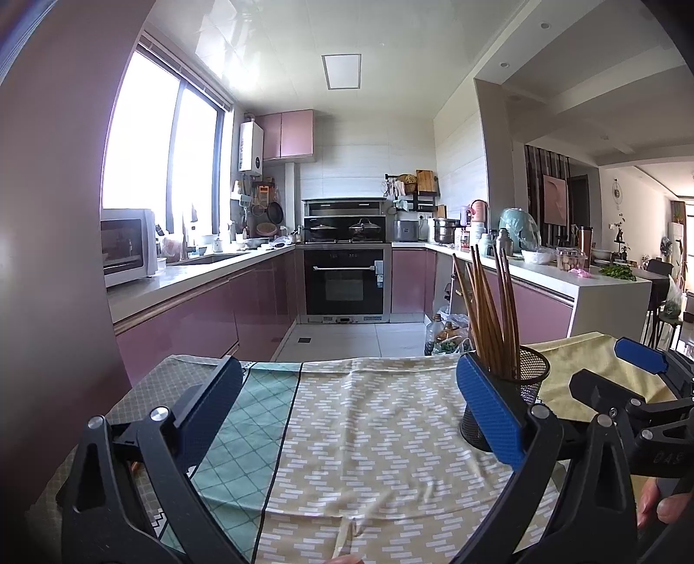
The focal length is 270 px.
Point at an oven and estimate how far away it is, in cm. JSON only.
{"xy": [345, 279], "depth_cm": 253.5}
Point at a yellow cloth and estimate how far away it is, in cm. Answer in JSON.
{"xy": [564, 357], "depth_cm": 36.8}
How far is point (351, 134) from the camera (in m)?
2.750
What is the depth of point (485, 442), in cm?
22.0
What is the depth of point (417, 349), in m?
2.021
